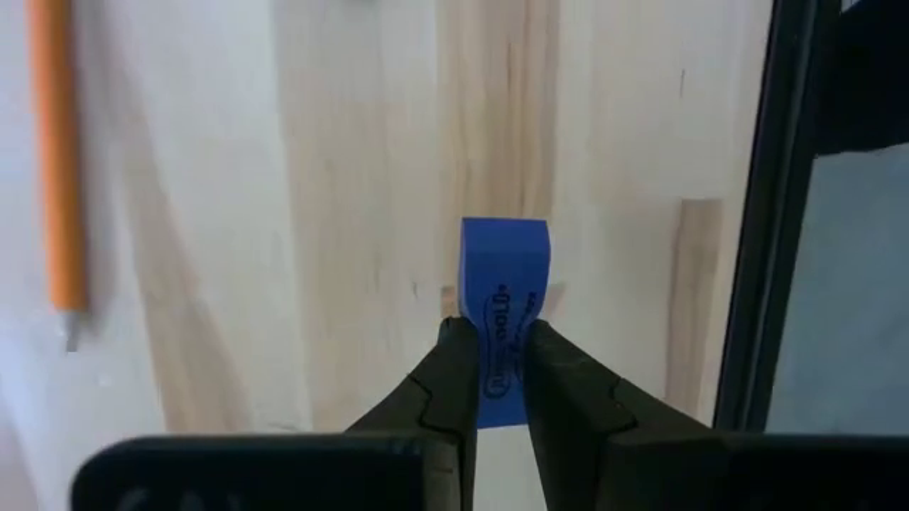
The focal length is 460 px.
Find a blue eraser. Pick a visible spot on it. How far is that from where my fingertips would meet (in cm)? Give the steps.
Where the fingertips would meet: at (501, 340), depth: about 11.0 cm
Blue eraser: at (503, 242), depth: about 9.6 cm
Ahead = object depth - fingertip depth = 9.6 - 11.0 = -1.4 cm
Right of the fingertips: about -0.1 cm
Down from the fingertips: about -2.3 cm
Distance = sqrt(ahead^2 + right^2 + down^2) = sqrt((-1.4)^2 + (-0.1)^2 + (-2.3)^2) = 2.7 cm
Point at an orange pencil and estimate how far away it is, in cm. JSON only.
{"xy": [43, 29], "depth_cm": 11.4}
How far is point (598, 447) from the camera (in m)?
0.061
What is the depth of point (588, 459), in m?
0.064
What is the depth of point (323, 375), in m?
0.147
